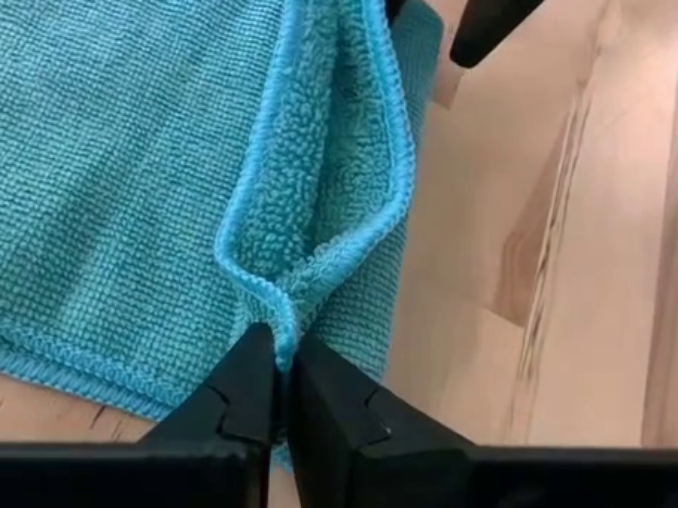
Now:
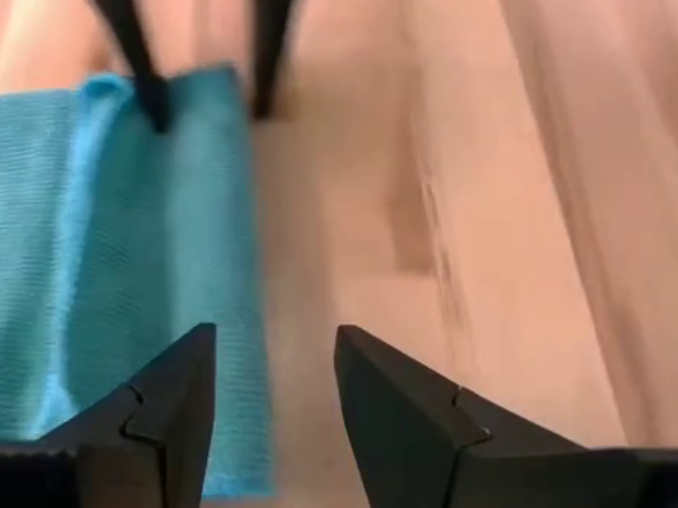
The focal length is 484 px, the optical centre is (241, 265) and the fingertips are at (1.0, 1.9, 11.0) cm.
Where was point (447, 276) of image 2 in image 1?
[535, 334]
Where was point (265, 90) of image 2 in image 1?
[467, 60]
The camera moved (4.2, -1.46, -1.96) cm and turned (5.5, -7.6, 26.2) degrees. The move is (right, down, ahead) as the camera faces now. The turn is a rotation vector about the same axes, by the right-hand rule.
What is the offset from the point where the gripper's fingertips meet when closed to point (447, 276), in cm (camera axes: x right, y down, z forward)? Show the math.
Same point in image 1: (535, 334)
Lens distortion: small
Corrected for the turn = (535, 334) rotated by (-5.5, 7.6, -26.2) degrees = (642, 222)
Shift in x = 642 - 447 = 195 px
Pixels from centre = 642 - 241 = 401 px
Depth = (focal length * move right - pixels from centre * move ahead) / shift = (484 * 4.2 - 401 * (-1.96)) / 195 = (2032.8 - (-785.96)) / 195 = 2818.76 / 195 = 14.5 cm
Right of the camera = (x - centre x) * depth / focal length = (447 - 241) * 14.5 / 484 = 6.2 cm
Down from the camera = (y - centre y) * depth / focal length = (276 - 265) * 14.5 / 484 = 0.3 cm
Offset = (right, down, depth) - fingertips = (6.2, 0.3, 14.5) - (1.0, 1.9, 11.0) = (5.2, -1.6, 3.5) cm
Would the fingertips close on that exact spot? no
